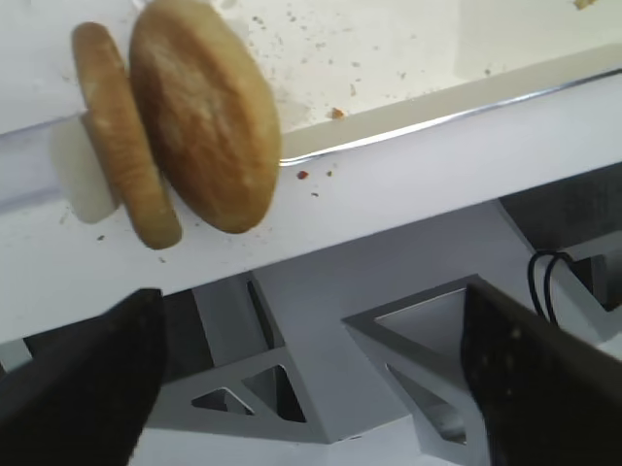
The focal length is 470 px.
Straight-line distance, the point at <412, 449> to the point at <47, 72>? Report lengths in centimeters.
40.9 cm

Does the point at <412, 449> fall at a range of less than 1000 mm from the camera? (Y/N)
Y

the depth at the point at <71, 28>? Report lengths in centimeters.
20.7 cm

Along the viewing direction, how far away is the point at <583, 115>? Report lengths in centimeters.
27.2 cm

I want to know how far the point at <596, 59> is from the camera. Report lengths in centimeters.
24.8 cm

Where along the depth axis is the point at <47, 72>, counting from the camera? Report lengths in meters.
0.210 m

